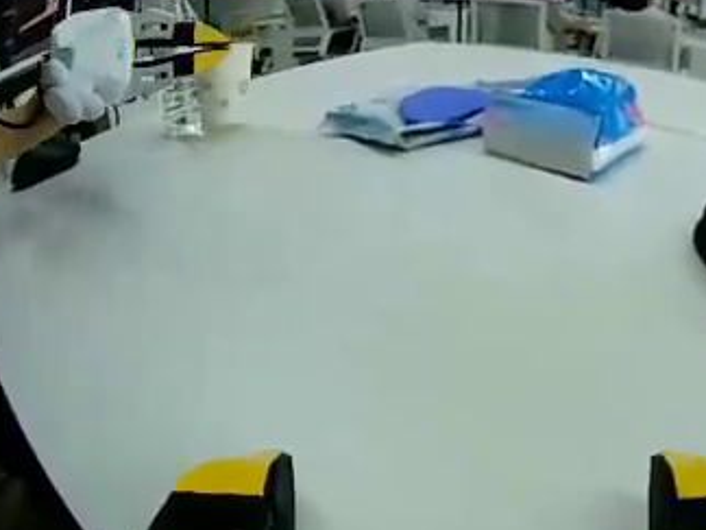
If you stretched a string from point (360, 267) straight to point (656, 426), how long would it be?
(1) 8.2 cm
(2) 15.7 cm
2
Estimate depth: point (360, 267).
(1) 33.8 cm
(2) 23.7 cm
2
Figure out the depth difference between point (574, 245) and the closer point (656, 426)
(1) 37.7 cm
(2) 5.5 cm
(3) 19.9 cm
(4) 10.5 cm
4
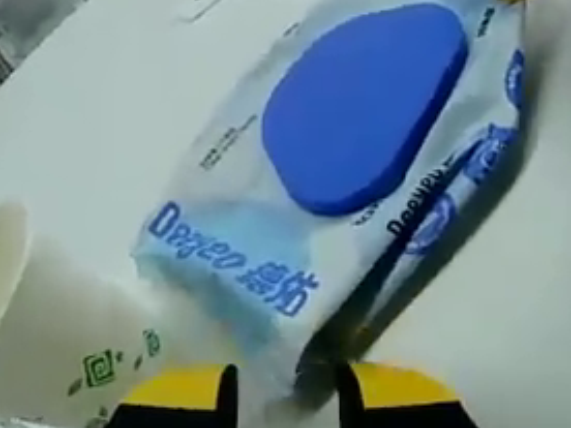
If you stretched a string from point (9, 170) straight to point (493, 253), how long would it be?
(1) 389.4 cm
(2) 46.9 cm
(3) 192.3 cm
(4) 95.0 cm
2
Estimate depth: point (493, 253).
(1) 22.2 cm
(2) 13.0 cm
2
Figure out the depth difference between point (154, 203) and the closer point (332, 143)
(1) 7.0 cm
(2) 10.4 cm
1
